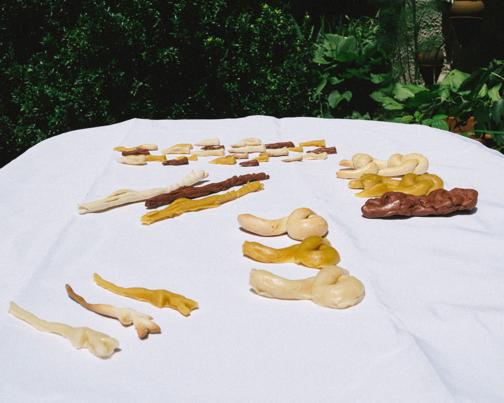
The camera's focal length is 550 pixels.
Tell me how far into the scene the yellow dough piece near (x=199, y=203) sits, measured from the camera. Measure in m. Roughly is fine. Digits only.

1.06

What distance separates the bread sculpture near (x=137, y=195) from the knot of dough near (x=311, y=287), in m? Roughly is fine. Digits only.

0.45

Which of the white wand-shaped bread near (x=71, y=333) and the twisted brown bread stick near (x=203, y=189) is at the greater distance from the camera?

twisted brown bread stick

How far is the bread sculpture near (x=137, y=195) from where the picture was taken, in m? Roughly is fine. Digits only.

1.09

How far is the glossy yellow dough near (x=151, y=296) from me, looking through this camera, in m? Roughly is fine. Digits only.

0.79

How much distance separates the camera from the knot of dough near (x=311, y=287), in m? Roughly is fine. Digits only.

0.79

